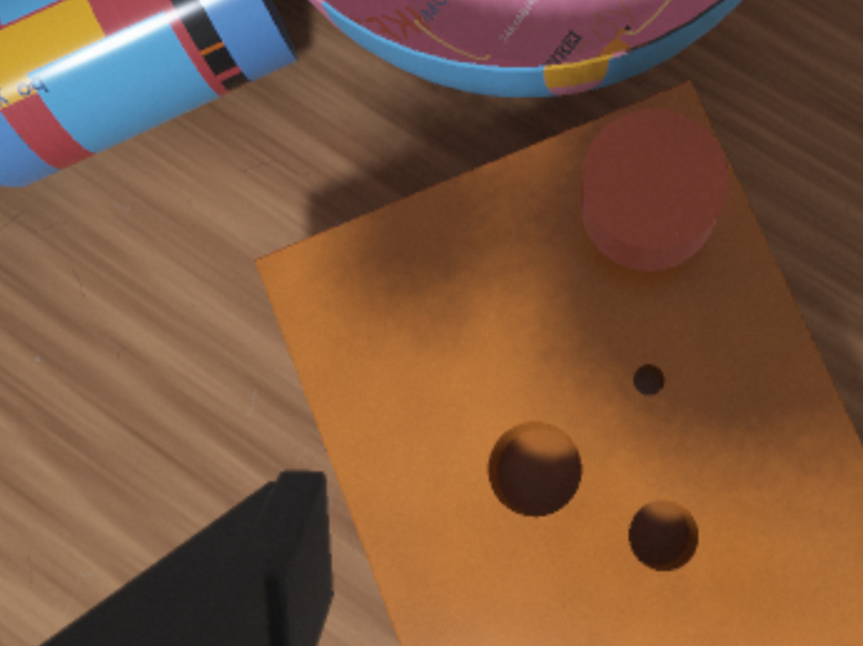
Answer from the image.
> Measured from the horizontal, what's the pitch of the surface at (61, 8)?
Roughly 3 degrees
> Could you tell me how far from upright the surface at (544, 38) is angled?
Roughly 90 degrees
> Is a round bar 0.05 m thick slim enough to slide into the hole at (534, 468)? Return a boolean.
False
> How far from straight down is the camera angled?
Roughly 12 degrees
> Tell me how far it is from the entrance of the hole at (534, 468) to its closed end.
Roughly 0.03 m
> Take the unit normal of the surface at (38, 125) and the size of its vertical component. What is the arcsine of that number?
Roughly 32 degrees
